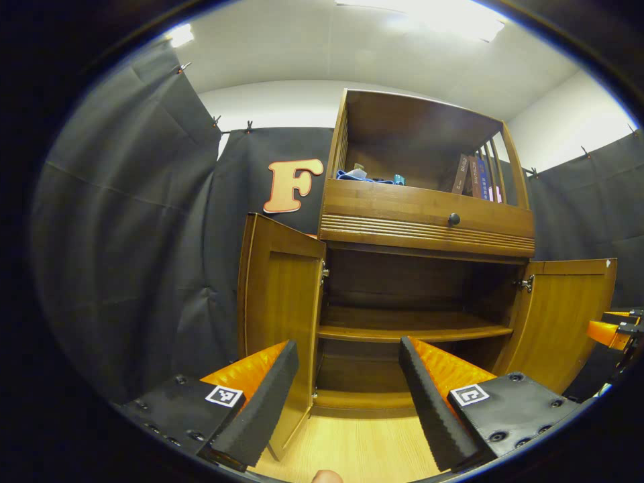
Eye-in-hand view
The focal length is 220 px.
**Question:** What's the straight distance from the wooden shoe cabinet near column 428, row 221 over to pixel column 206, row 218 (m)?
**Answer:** 0.973 metres

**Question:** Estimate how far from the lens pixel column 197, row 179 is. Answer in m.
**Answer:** 0.897 metres

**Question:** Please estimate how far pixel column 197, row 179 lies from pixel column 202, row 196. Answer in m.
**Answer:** 0.100 metres

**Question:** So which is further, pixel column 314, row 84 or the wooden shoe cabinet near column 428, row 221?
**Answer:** Pixel column 314, row 84

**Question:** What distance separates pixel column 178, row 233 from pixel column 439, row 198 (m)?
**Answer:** 0.966 metres

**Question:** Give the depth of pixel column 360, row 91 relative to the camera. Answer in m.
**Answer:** 0.564 metres

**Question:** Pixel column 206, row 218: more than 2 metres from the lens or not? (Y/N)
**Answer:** N

